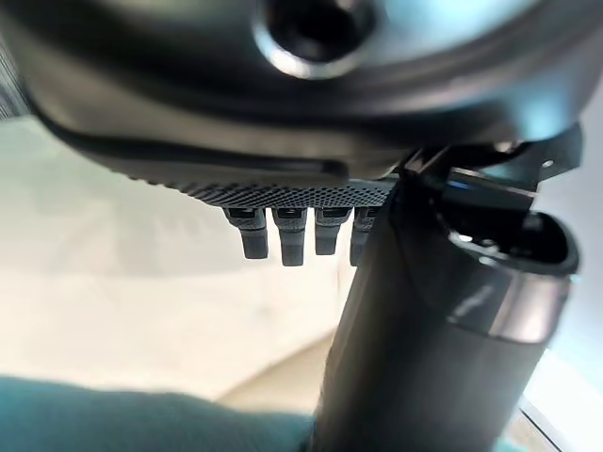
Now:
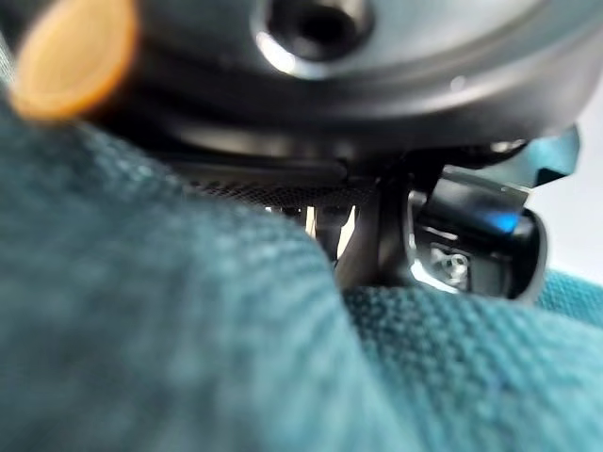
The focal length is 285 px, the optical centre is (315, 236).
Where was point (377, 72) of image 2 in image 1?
moved
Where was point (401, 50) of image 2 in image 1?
moved
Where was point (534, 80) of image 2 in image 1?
moved
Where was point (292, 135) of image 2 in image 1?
on the gripper
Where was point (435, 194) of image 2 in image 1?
moved
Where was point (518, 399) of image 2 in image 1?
out of view
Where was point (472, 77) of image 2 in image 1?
moved
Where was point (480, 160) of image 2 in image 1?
on the gripper
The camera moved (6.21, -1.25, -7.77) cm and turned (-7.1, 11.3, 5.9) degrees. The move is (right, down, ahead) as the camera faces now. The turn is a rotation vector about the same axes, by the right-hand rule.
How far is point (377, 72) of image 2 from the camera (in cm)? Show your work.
In image 1: it moved, so can't triangulate
Depth ≈ 4.6 cm
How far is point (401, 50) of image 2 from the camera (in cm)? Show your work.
In image 1: it moved, so can't triangulate
Depth ≈ 4.4 cm
